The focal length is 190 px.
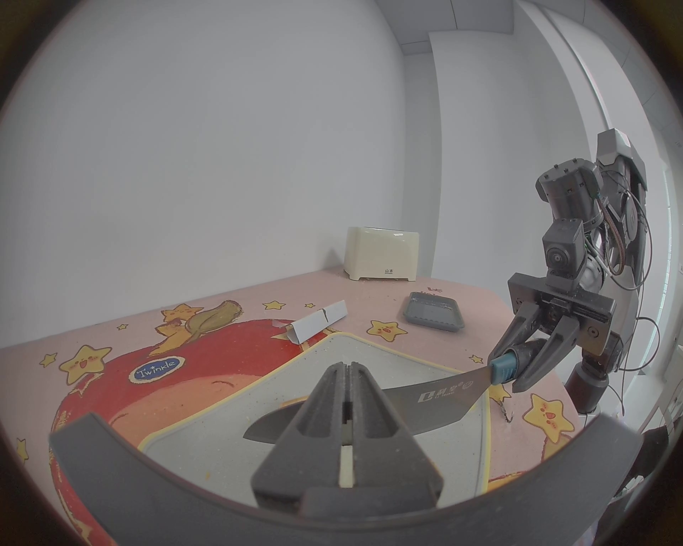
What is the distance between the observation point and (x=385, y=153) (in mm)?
953

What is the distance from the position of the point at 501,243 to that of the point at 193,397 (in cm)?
151.4

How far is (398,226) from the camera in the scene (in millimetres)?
1341

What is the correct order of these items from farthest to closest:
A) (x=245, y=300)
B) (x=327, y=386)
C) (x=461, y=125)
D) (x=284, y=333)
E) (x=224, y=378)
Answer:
(x=461, y=125) → (x=245, y=300) → (x=284, y=333) → (x=224, y=378) → (x=327, y=386)

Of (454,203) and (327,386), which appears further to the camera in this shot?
(454,203)

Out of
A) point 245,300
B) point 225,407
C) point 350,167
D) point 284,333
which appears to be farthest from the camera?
point 350,167

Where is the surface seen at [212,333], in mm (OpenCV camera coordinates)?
(-177, 84, 217)

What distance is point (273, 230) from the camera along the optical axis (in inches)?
17.93

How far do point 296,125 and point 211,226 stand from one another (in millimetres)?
375

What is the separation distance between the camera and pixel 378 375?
175 millimetres

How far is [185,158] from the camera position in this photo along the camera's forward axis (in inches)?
9.51

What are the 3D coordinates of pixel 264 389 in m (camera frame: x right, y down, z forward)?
(-0.070, 0.105, 0.143)

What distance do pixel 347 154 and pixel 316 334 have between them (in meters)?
0.693

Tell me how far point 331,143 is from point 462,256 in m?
1.107

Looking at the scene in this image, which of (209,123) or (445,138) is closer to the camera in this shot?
(209,123)

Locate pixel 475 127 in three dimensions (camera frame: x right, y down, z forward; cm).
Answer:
(93.1, -101.0, 90.8)

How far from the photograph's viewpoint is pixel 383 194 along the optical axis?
100.6 centimetres

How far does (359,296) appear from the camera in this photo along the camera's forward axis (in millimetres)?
415

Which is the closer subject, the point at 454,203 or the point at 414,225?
the point at 454,203

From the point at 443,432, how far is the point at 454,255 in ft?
4.361

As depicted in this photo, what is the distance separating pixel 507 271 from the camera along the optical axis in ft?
3.300

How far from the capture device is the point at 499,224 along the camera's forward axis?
0.988 metres

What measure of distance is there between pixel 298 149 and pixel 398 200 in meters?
0.985
